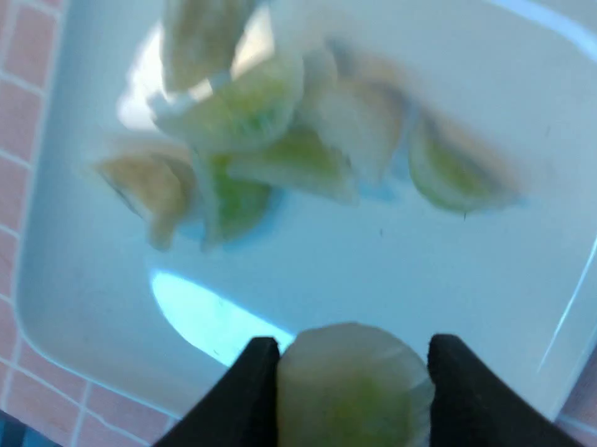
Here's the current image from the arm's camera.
depth to the spot at pixel (18, 103)	29.7 cm
d(the spot at pixel (194, 383), the spot at pixel (18, 103))	16.7 cm
nearer to lens (the spot at pixel (41, 133) / the spot at pixel (435, 180))	the spot at pixel (435, 180)
depth at the spot at pixel (194, 383)	28.1 cm
farther from camera (the spot at pixel (266, 390) vs the spot at pixel (248, 254))	the spot at pixel (248, 254)
camera range to the spot at pixel (556, 68)	19.5 cm
3D distance between the spot at pixel (41, 133) and the spot at pixel (435, 180)	19.2 cm
